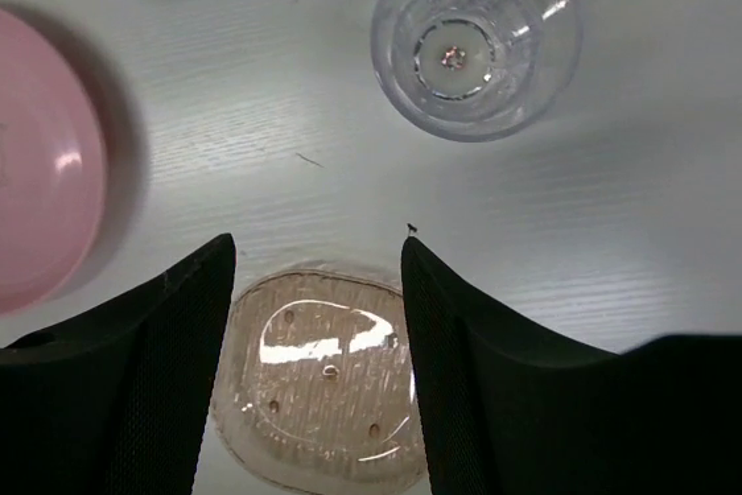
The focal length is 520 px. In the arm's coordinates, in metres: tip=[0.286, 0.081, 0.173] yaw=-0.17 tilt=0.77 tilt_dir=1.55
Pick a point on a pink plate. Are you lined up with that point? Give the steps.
Pink plate: pixel (5, 174)
Spot straight below the gripper: (369, 184)
Gap right in the image ≈ -0.237 m
Gap up in the image ≈ 0.003 m
Image right, in the arm's axes = (cos(yaw), sin(yaw)) = (cos(-0.17), sin(-0.17)) = (0.986, -0.169)
Image up, in the arm's axes = (-sin(yaw), cos(yaw)) = (0.169, 0.986)
Move = gap right × image right + gap up × image up = -0.237 × (0.986, -0.169) + 0.003 × (0.169, 0.986) = (-0.233, 0.043) m
Goal = tip + move = (0.286, 0.081) + (-0.233, 0.043) = (0.053, 0.124) m
Length of the move = √((-0.233)² + 0.043²) = 0.237 m
Lined up (within 0.02 m)? 0.237 ≥ 0.02, so no
